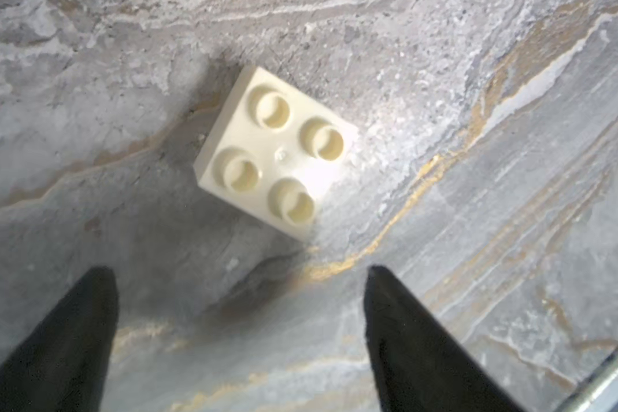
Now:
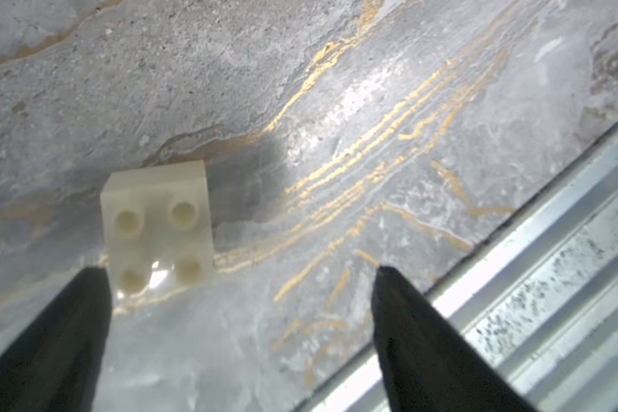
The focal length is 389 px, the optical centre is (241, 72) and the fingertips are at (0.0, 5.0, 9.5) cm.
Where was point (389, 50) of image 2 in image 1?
[497, 164]
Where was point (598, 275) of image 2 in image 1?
out of view
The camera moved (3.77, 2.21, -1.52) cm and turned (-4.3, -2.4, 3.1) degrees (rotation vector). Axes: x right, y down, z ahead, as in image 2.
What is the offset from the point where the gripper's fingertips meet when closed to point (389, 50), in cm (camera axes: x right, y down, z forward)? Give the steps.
Same point in image 1: (497, 164)
Lens distortion: small
Without the rotation = (497, 164) rotated by (4.3, 2.4, -3.1) degrees = (521, 121)
Parallax in x = 521 − 389 = 132 px
Pixels from centre = 521 − 241 = 280 px
Depth = (focal length × move right − pixels from centre × move ahead) ÷ parallax = (389 × 3.77 − 280 × (-1.52)) ÷ 132 = (1466.53 − (-425.6)) ÷ 132 = 1892.13 ÷ 132 = 14.3 cm
Right of the camera = (x − centre x) × depth ÷ focal length = (389 − 241) × 14.3 ÷ 389 = 5.4 cm
Down from the camera = (y − centre y) × depth ÷ focal length = (50 − 72) × 14.3 ÷ 389 = -0.8 cm
Offset = (right, down, depth) − fingertips = (5.4, -0.8, 14.3) − (0.0, 5.0, 9.5) = (5.4, -5.8, 4.8) cm
Would closing now pinch that exact spot? no
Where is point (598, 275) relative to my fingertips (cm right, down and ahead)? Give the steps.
Same point in image 1: out of view, so can't triangulate
Depth ≈ 16.6 cm
Right of the camera ≈ 15.3 cm
Down from the camera ≈ 8.1 cm
Offset = (right, down, depth) − fingertips = (15.3, 8.1, 16.6) − (0.0, 5.0, 9.5) = (15.3, 3.1, 7.1) cm
Would closing now pinch that exact spot? no
